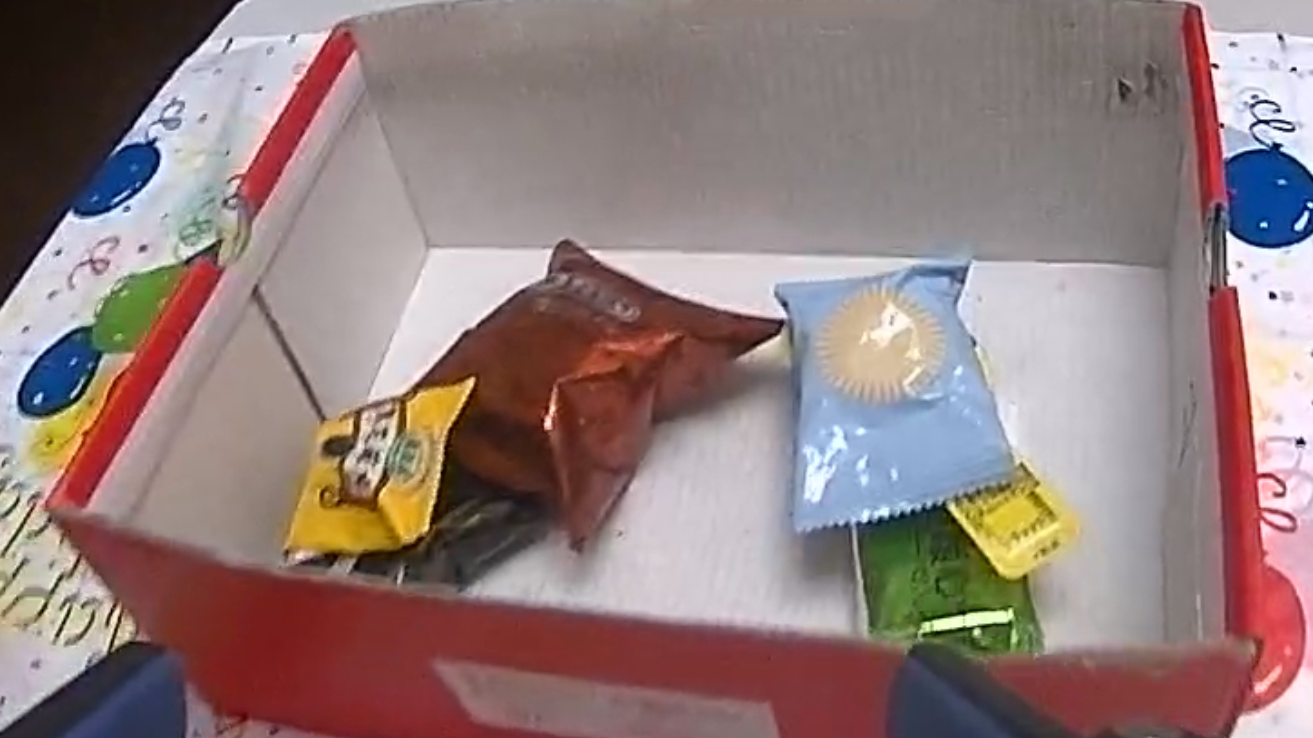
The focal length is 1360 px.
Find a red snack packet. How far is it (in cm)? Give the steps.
Pixel: (586, 354)
Edges: (485, 482), (660, 291)
Size in pixels = √((660 − 485)² + (482 − 291)²) = 259 px
Physical size ≈ 7.7 cm
Distance from the camera = focal length × physical size ÷ size in pixels = 1360 × 7.7 ÷ 259 = 40.4 cm
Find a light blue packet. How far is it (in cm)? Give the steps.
Pixel: (898, 428)
Edges: (799, 408), (984, 379)
Size in pixels = √((984 − 799)² + (408 − 379)²) = 187 px
Physical size ≈ 5.2 cm
Distance from the camera = focal length × physical size ÷ size in pixels = 1360 × 5.2 ÷ 187 = 37.8 cm
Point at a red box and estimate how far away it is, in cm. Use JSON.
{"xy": [728, 142], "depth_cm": 44.0}
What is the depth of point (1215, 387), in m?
0.27
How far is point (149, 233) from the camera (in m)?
0.57
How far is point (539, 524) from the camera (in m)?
0.41
